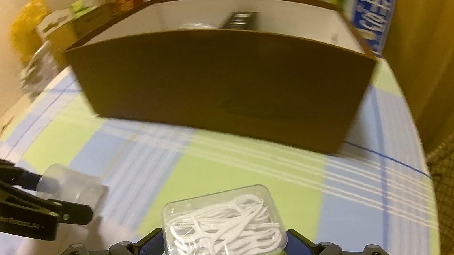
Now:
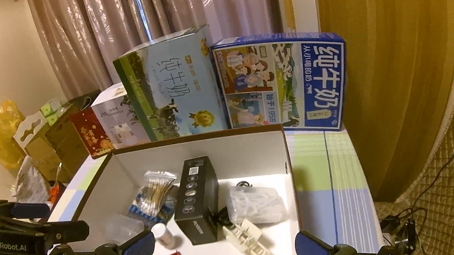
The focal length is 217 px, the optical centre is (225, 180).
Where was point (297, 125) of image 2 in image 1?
hidden
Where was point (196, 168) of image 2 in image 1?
[245, 14]
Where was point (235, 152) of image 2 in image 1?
[285, 19]
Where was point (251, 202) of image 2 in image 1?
hidden
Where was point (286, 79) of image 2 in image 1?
out of view
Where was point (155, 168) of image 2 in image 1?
[196, 20]
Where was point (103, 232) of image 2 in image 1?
hidden
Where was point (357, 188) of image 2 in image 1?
[394, 94]
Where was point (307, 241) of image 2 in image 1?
on the gripper
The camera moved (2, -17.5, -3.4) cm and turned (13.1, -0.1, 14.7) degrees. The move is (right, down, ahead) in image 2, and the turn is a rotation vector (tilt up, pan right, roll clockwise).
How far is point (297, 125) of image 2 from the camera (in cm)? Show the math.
Same point in image 1: hidden, so can't triangulate
Depth ≈ 48.2 cm
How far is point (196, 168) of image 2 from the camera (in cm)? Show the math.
Same point in image 1: (245, 14)
Lens distortion: too large to triangulate
Depth ≈ 35.4 cm
